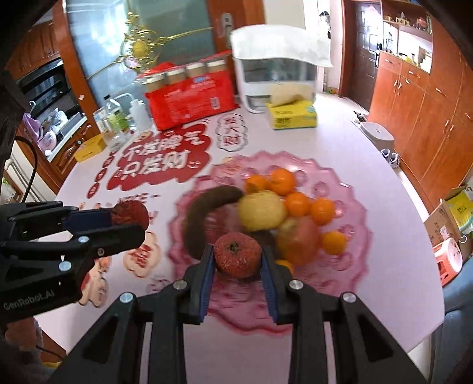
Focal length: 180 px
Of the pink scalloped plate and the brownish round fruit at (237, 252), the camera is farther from the pink scalloped plate.
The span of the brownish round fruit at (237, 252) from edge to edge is 28mm.
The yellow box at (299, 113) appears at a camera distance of 425mm.
